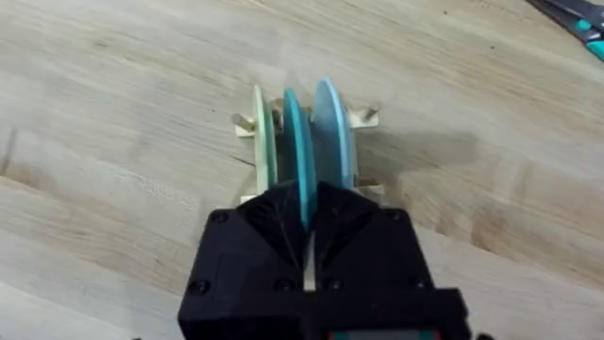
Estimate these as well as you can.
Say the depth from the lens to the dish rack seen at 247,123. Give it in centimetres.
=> It's about 29.6cm away.
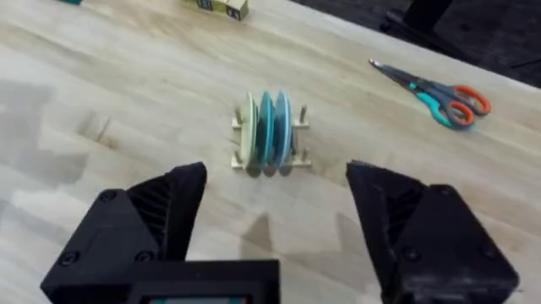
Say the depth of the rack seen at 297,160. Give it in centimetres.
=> It's about 48.8cm away.
